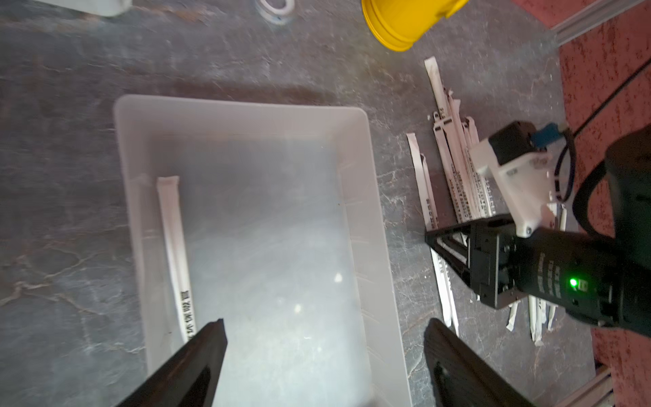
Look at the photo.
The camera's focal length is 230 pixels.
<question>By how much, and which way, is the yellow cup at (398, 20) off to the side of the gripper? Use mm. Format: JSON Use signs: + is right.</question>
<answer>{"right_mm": 89}</answer>
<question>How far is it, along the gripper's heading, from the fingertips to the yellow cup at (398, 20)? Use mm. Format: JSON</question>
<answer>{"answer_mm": 266}</answer>
